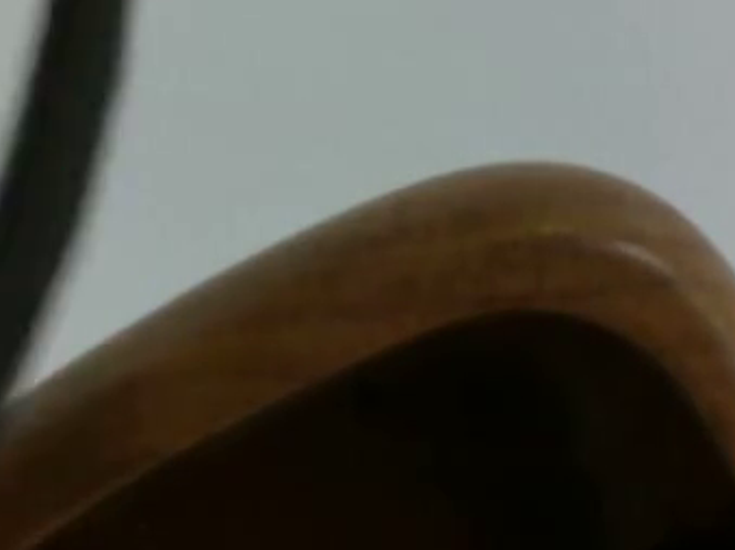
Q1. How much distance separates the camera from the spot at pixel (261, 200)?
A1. 0.386 m from the camera.

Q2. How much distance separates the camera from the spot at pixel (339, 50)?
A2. 0.374 m from the camera.

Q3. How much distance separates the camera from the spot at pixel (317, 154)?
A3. 0.383 m from the camera.

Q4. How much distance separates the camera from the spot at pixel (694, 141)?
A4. 0.371 m from the camera.

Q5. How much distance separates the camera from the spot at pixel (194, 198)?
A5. 0.387 m from the camera.

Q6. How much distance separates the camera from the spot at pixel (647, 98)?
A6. 0.369 m from the camera.

